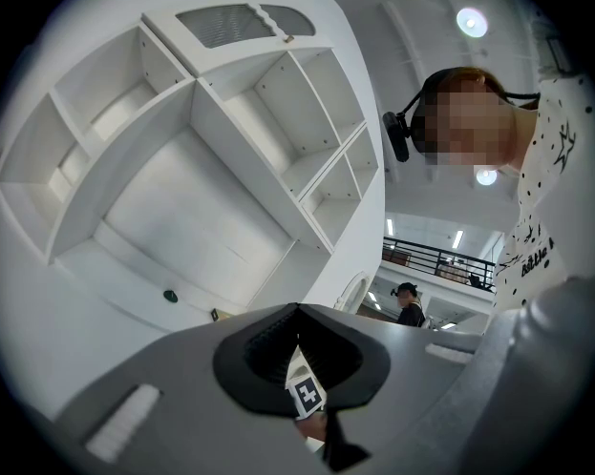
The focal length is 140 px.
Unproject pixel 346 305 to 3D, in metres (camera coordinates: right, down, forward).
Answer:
(0.539, 0.762, 1.469)

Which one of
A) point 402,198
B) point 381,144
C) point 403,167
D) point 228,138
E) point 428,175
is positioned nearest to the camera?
point 228,138

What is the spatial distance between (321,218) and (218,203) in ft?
1.583

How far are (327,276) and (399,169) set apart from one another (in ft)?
15.220

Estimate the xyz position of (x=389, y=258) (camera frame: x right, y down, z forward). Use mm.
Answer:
(2657, 637, 3737)

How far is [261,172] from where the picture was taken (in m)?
0.360

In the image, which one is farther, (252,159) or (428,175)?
(428,175)

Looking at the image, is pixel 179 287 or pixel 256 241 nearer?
pixel 179 287

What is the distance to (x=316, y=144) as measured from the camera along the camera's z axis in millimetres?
535

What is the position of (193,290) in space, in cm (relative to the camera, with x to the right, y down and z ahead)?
(-39.6, 20.4, 46.3)

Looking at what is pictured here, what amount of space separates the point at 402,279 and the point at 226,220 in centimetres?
412.5

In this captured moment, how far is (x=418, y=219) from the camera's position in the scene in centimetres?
380.0

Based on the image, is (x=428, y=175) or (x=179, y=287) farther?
(x=428, y=175)

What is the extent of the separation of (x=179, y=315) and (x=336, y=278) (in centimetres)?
107.0

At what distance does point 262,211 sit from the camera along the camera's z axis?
610 millimetres

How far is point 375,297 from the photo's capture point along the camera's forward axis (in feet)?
17.130

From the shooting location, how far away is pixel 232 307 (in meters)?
0.587

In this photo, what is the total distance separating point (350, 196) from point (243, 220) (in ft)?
1.709

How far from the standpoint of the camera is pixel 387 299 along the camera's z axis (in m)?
4.805

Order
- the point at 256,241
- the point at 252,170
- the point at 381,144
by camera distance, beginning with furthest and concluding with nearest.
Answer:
the point at 381,144
the point at 256,241
the point at 252,170

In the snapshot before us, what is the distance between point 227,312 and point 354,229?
1080 mm

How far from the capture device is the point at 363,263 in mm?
1503

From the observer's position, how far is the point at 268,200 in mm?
507
